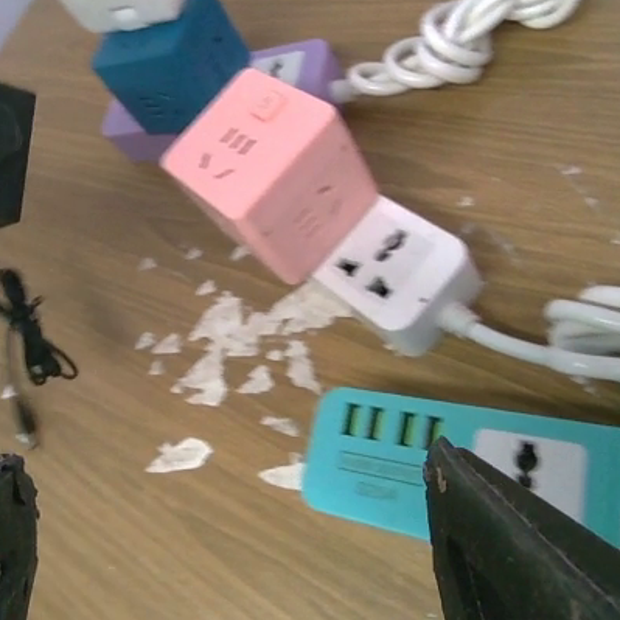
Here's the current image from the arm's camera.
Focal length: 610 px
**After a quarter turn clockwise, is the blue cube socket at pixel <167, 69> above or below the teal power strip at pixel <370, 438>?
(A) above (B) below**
A

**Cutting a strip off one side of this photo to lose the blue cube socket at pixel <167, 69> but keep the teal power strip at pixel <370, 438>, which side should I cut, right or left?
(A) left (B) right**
A

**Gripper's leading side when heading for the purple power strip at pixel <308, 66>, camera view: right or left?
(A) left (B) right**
B

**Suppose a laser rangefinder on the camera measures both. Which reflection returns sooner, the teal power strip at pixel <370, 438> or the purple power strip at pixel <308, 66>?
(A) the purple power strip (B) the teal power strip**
B

